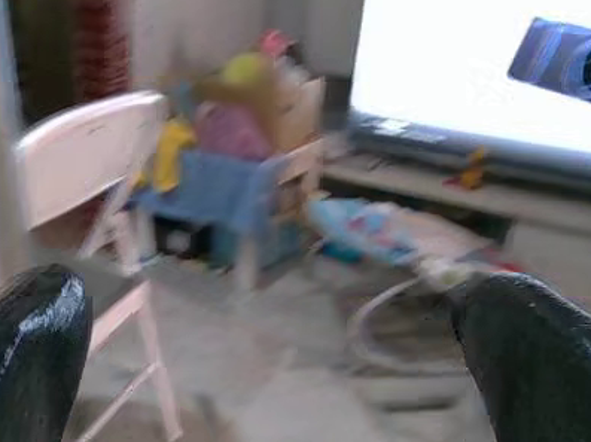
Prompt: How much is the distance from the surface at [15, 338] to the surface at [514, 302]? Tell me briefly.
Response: 7 cm or so.

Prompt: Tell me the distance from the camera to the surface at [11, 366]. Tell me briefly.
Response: Its depth is about 7 cm.

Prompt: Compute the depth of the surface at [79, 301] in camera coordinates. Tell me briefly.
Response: 9 cm.

